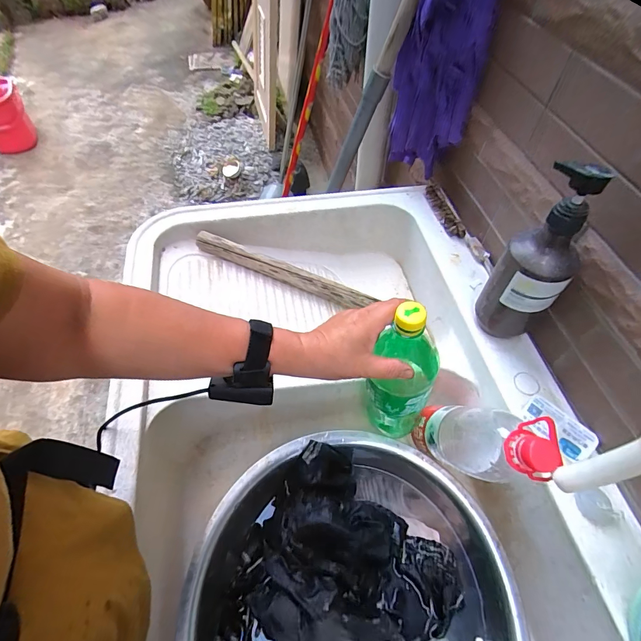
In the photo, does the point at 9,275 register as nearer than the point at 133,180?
Yes

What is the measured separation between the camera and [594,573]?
1.293 ft

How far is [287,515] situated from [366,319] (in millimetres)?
323

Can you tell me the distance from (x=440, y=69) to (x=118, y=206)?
1945 millimetres

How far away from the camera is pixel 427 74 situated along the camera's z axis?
2.035ft

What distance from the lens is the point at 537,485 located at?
456 millimetres

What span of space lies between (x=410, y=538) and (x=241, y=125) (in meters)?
2.43

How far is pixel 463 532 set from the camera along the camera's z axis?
22.41 inches

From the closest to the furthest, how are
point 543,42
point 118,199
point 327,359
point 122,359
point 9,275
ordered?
point 9,275 → point 122,359 → point 327,359 → point 543,42 → point 118,199

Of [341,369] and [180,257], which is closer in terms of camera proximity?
[341,369]

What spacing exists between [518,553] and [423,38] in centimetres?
76.9

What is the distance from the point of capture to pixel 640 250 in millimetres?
383

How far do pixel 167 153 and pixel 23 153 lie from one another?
814mm

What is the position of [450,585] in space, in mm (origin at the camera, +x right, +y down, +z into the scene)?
(180, 367, 505)

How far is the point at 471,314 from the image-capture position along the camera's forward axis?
1.906 ft

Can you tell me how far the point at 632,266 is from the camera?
1.283ft

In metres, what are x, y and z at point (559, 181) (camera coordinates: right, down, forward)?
(0.301, -0.175, 0.460)

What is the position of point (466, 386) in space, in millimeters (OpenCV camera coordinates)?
(236, 107, 591)

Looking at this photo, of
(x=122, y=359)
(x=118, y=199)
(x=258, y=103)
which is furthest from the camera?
(x=258, y=103)

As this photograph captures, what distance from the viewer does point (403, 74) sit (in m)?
0.65

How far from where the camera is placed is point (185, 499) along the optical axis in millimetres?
586

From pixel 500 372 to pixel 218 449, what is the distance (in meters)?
0.47

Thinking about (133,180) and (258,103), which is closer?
(133,180)
